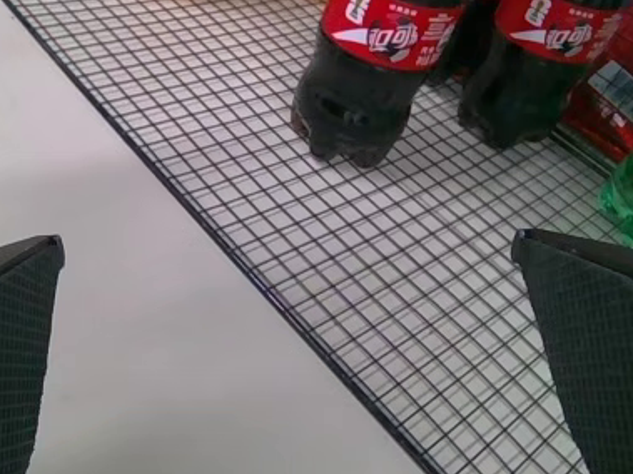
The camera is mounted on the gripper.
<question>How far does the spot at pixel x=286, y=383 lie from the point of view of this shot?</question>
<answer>25.0cm</answer>
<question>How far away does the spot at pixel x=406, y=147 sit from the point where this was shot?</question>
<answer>39.4cm</answer>
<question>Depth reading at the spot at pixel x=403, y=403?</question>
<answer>26.2cm</answer>
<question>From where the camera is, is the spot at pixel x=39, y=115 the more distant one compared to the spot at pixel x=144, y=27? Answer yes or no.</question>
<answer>No</answer>
